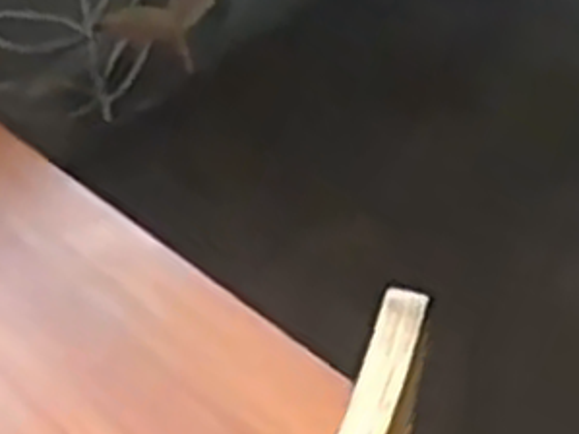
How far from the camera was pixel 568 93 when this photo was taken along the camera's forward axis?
244.6 centimetres

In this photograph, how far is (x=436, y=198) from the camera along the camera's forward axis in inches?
98.82

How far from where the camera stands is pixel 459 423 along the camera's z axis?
1751 mm

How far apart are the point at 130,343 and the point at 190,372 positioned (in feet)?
0.173

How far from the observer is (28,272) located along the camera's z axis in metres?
1.092

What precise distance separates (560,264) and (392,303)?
183.1 cm

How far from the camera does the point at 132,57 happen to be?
242.5cm

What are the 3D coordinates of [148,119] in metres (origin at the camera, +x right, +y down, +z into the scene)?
(-0.265, -0.182, 2.519)

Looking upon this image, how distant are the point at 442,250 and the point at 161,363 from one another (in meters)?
1.447

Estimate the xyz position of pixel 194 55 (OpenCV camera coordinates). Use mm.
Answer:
(-180, -304, 2551)

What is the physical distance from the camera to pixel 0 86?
7.389 feet

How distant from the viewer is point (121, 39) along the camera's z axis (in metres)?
2.391

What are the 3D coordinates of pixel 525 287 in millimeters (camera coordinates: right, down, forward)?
(411, 124, 2385)

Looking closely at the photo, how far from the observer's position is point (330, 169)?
2.664 metres

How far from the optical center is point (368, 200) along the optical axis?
256.9 cm
